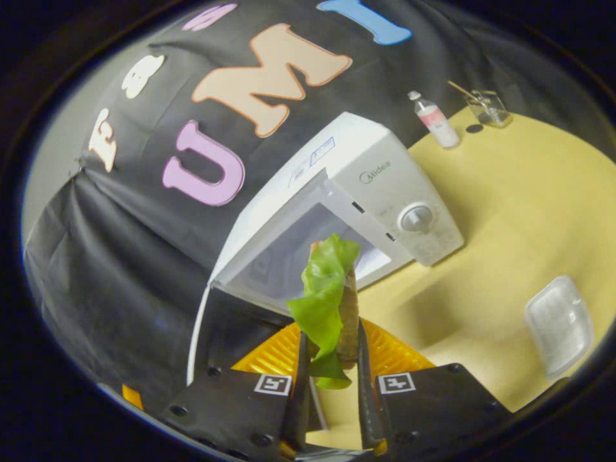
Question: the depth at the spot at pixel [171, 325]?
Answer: I'd estimate 78.5 centimeters.

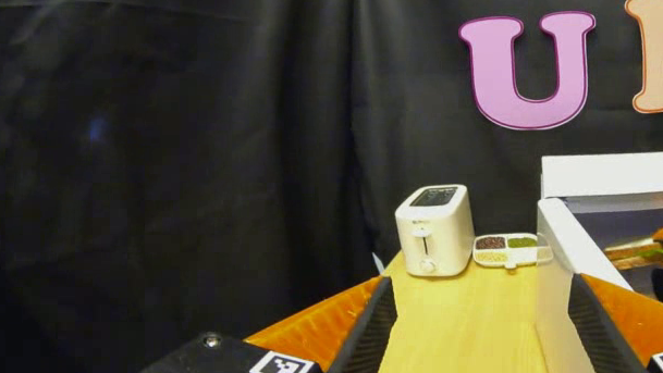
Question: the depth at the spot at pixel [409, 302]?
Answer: I'd estimate 57.1 centimeters.

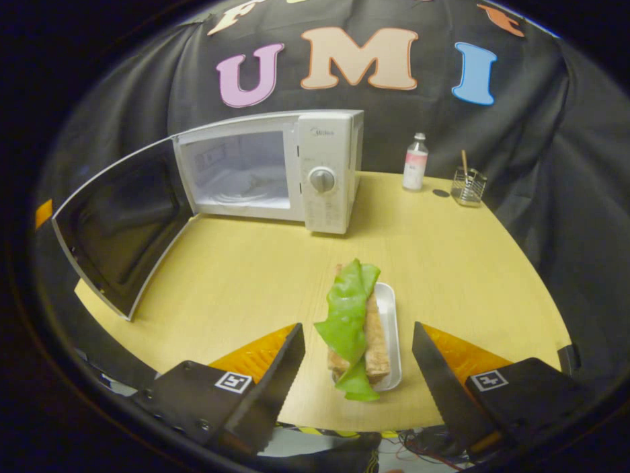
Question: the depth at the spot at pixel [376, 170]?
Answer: I'd estimate 66.2 centimeters.

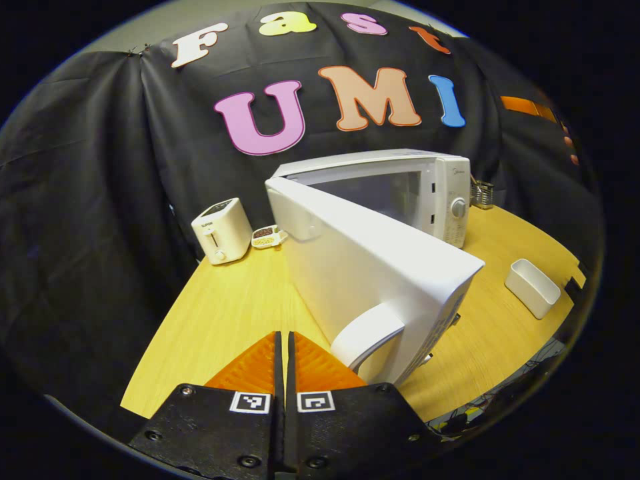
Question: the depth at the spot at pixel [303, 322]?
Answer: I'd estimate 33.1 centimeters.

